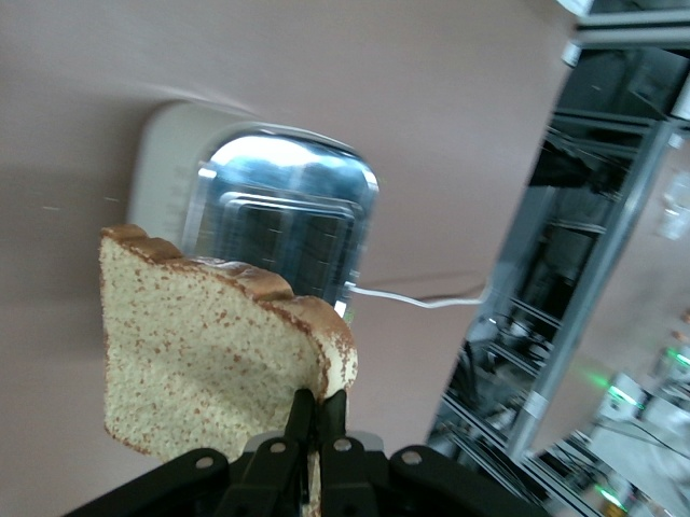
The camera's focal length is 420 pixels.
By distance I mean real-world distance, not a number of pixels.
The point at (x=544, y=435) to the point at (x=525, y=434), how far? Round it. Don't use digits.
Thirteen centimetres

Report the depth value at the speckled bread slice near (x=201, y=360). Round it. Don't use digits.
Eighteen centimetres

